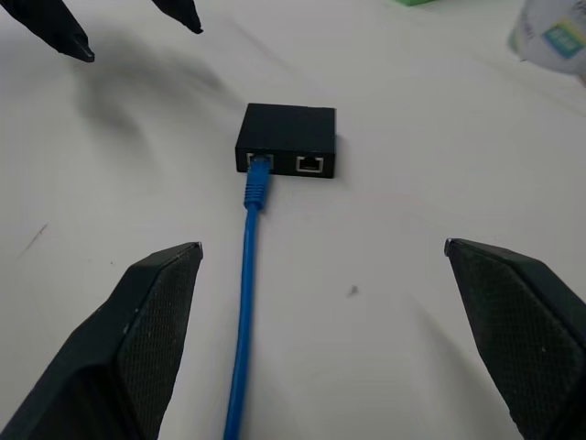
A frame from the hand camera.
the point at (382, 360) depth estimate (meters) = 0.138
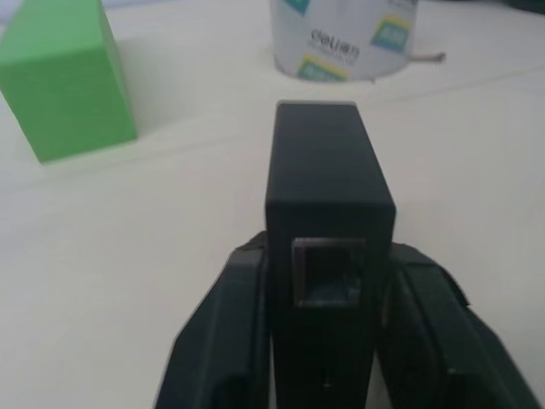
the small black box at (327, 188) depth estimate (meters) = 0.071
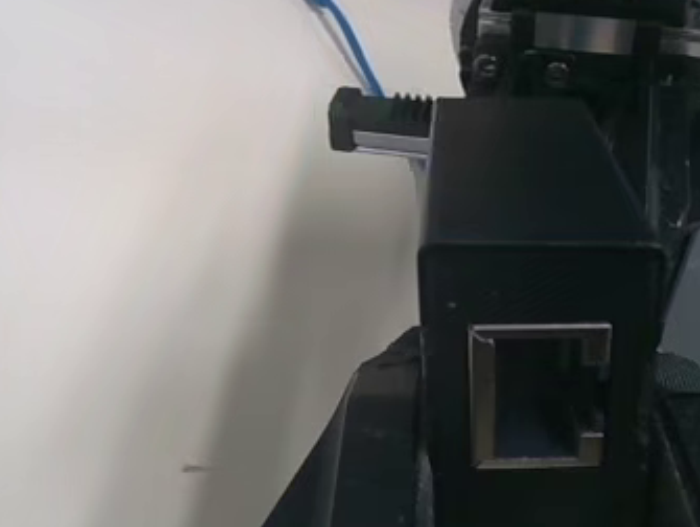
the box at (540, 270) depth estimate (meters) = 0.068
